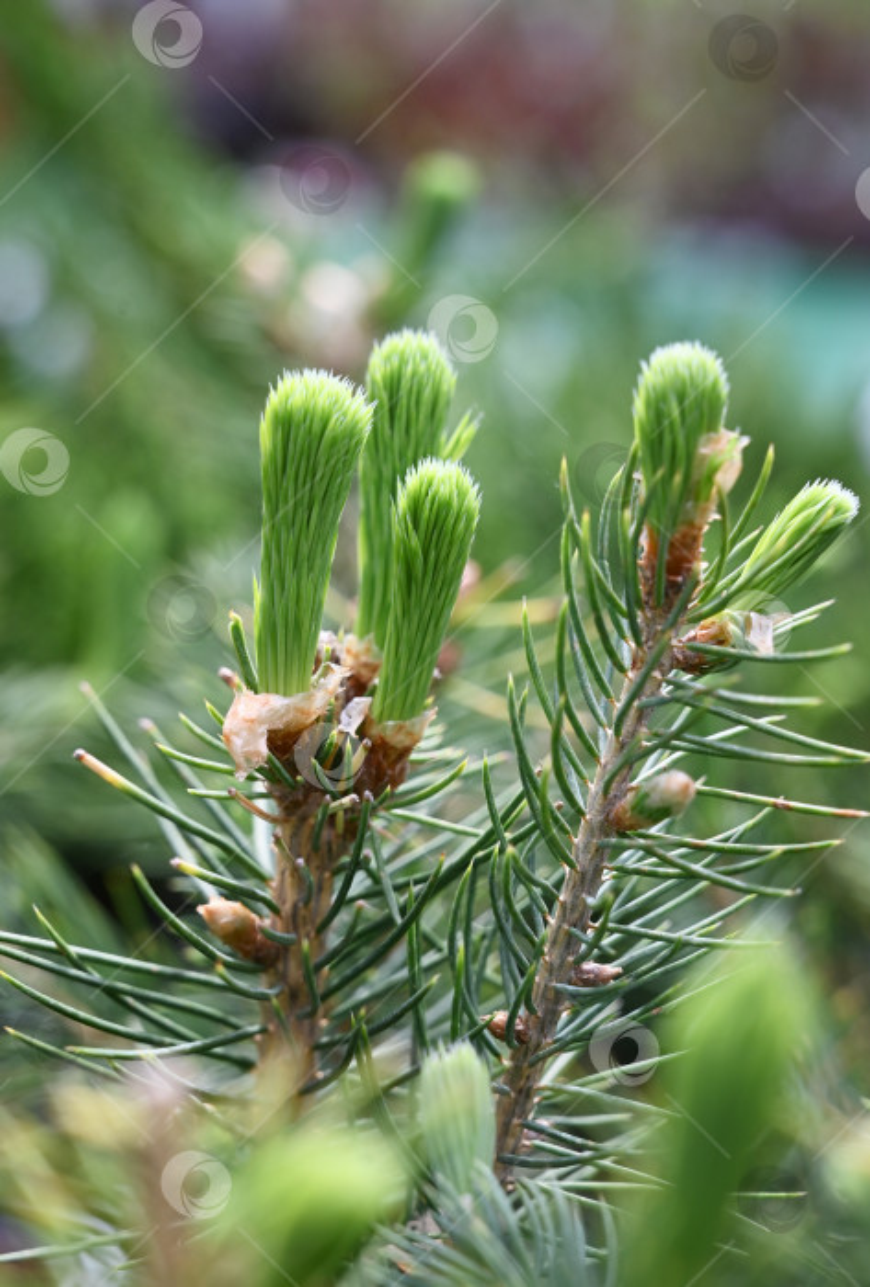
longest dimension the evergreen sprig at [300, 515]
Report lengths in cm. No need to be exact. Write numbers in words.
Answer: three centimetres
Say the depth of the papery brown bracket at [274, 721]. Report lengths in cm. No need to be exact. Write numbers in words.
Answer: nineteen centimetres
